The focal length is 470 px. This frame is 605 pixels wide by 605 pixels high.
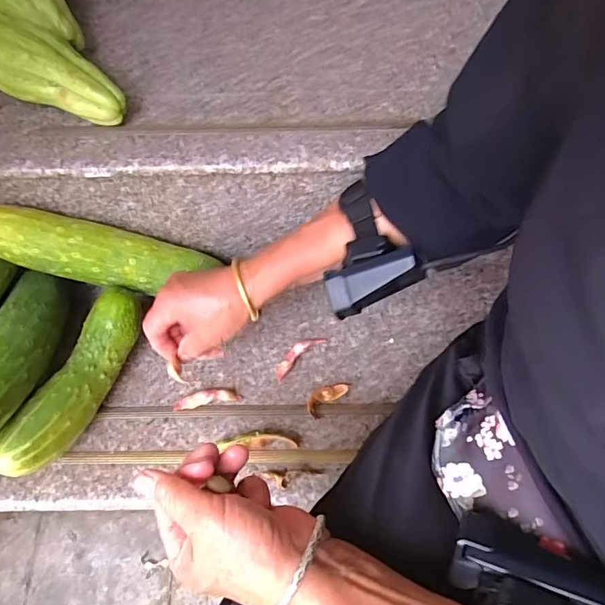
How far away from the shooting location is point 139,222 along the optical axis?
49.6 centimetres

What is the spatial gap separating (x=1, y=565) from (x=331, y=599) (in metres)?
0.60

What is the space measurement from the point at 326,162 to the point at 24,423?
0.36 m

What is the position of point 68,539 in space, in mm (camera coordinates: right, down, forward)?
(-329, 333, 614)

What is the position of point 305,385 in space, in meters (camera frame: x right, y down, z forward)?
(0.002, 0.091, 0.508)

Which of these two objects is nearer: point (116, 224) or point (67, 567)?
point (116, 224)

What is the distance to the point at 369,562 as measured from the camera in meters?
0.26

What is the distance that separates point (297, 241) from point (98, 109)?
8.33 inches

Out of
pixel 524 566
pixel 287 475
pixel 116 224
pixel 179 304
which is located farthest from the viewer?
pixel 116 224

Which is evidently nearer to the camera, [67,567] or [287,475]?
[287,475]

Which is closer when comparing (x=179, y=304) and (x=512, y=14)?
(x=512, y=14)

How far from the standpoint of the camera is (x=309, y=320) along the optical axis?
55.4 cm

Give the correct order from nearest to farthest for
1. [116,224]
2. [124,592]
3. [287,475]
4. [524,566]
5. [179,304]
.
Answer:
[524,566] < [179,304] < [287,475] < [116,224] < [124,592]

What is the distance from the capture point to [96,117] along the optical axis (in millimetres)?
419

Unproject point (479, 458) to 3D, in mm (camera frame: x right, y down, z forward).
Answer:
(109, 99, 300)

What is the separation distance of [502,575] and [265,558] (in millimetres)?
121

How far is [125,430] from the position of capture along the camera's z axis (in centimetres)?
46.8

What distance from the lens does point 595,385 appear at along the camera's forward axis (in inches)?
7.46

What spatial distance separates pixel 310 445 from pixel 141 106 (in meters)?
0.37

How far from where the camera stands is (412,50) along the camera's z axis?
52.4 cm

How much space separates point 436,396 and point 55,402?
33.7cm

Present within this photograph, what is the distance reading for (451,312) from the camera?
1.866ft

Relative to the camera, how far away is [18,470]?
387 mm
